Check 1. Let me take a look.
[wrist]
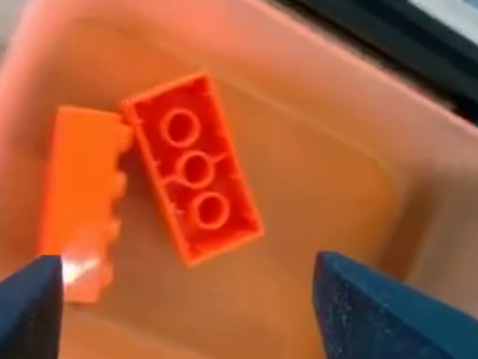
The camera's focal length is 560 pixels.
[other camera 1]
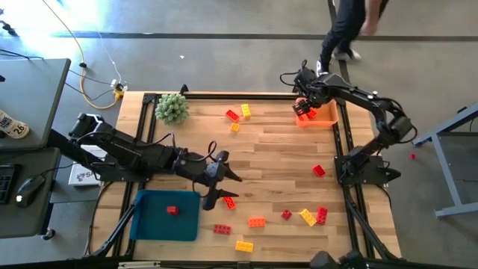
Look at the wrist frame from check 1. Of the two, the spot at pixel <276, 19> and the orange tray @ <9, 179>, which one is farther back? The orange tray @ <9, 179>
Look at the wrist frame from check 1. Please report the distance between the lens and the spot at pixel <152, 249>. Roughly 22.6 cm
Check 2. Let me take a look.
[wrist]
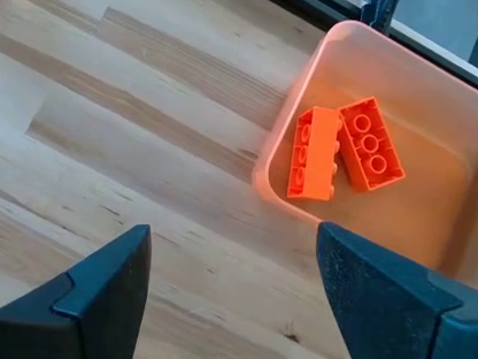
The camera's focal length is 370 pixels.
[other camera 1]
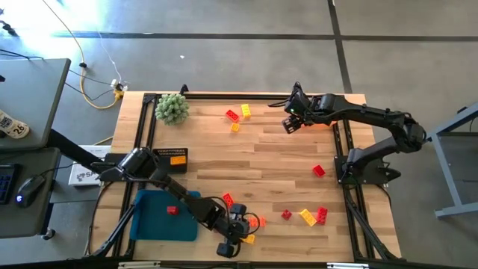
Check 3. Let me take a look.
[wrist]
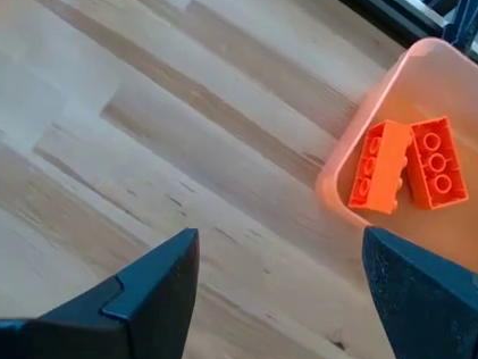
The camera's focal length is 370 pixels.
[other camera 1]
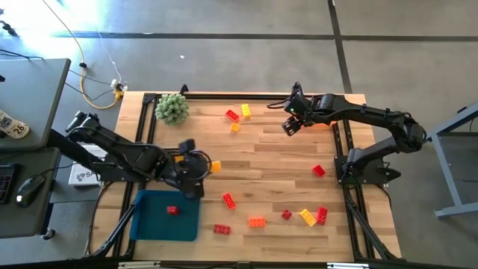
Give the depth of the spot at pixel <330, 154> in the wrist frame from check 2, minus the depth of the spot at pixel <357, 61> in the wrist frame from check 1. 9.5 cm
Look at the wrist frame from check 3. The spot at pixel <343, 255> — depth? Roughly 28.3 cm
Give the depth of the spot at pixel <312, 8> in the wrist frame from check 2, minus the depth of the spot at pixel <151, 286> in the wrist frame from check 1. 6.7 cm
